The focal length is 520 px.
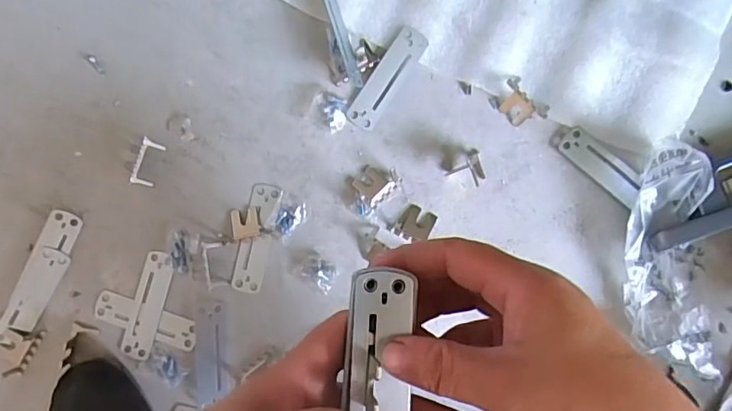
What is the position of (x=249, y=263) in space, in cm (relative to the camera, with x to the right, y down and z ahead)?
(-10.3, 5.2, 45.7)

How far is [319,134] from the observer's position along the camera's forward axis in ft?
1.502

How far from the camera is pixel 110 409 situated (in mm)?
435

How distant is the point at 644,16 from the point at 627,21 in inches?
0.73

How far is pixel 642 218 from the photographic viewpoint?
1.384ft

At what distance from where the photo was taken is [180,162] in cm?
46.5

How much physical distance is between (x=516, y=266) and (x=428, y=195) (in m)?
0.239

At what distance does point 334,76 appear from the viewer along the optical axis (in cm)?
45.8

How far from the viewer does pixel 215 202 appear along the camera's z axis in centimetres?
46.1

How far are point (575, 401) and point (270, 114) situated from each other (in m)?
0.356

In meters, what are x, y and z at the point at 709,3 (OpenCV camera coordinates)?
(0.297, -0.175, 0.447)

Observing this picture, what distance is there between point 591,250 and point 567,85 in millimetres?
144

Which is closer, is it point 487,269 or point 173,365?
point 487,269

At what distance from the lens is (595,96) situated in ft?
1.463

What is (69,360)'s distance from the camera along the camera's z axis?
0.449 m

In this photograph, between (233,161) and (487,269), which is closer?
(487,269)

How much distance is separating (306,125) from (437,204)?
13.5 centimetres

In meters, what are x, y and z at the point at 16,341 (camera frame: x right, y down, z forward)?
(-0.311, 0.121, 0.460)

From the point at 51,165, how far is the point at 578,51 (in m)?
0.475

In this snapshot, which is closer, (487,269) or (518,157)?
(487,269)

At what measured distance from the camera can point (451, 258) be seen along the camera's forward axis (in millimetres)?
236
